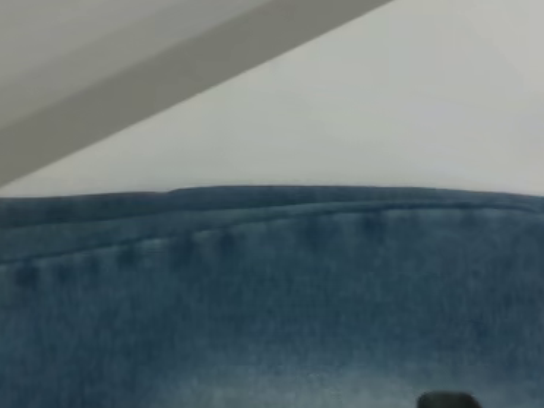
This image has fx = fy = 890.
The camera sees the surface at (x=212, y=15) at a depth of 42.2 centimeters.
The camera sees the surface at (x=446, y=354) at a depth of 32.5 centimeters.
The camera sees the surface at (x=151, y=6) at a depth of 39.5 centimeters.
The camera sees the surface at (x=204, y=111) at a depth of 35.8 centimeters.
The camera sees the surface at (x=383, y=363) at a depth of 32.0 centimeters.
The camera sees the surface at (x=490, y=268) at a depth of 33.9 centimeters.
